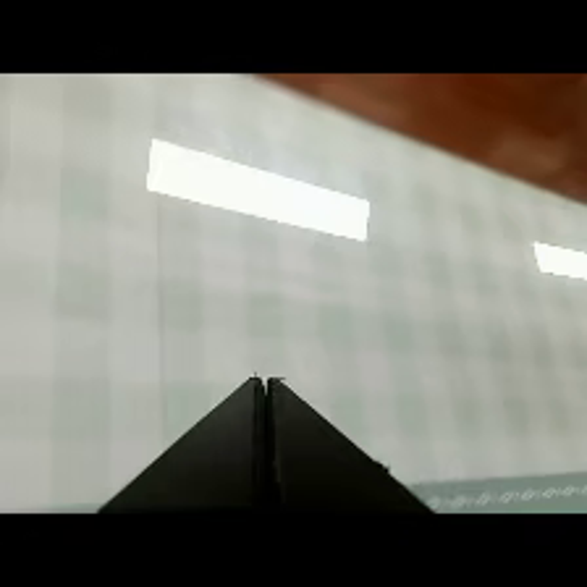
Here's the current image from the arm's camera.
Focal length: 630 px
Please determine how far apart the spot at (252, 231) and the spot at (69, 100) are. [metres] Digits only.
0.184

Please determine how far apart the spot at (187, 210) and the spot at (119, 307) are. [metres] Digits only.
0.111

Please determine how far apart the spot at (271, 121) and the spot at (103, 124) are. [metres] Digits only.
0.179

The spot at (187, 210) — depth? [metres] Digits only.
0.530

Is distance camera to the spot at (119, 307) smaller than 0.29 m?
Nope.

0.9 m — is the spot at (103, 124) closer than that to the camera?
Yep.

